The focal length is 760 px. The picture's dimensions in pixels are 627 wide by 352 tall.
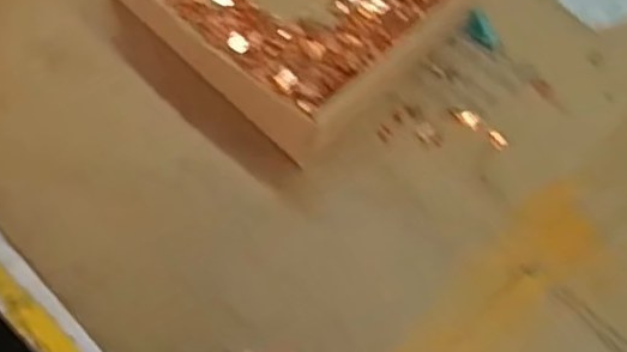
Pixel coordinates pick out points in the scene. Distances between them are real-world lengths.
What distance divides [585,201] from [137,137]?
0.967 ft

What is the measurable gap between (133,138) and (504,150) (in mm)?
249

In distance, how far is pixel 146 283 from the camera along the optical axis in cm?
49.4

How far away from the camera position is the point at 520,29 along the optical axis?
1.907 ft

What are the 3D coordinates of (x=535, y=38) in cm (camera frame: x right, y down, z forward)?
(15.4, -9.8, 58.0)

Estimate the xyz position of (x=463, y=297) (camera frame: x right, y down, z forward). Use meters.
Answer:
(0.089, 0.074, 0.497)

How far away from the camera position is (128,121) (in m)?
0.526

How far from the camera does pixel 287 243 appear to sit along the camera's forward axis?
500mm

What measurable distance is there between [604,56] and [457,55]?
10.2cm

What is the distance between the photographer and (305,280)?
1.616 ft

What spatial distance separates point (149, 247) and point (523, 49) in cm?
29.9

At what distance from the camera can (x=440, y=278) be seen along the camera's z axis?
0.501 meters

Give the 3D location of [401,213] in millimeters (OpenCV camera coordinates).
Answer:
(54, 24, 514)

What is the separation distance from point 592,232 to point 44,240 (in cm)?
35.3

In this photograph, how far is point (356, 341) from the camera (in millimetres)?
481

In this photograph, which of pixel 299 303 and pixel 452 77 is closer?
pixel 299 303

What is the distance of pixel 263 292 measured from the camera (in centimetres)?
48.9

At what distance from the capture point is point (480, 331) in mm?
490

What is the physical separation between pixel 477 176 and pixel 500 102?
60mm

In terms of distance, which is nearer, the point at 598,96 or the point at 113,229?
the point at 113,229
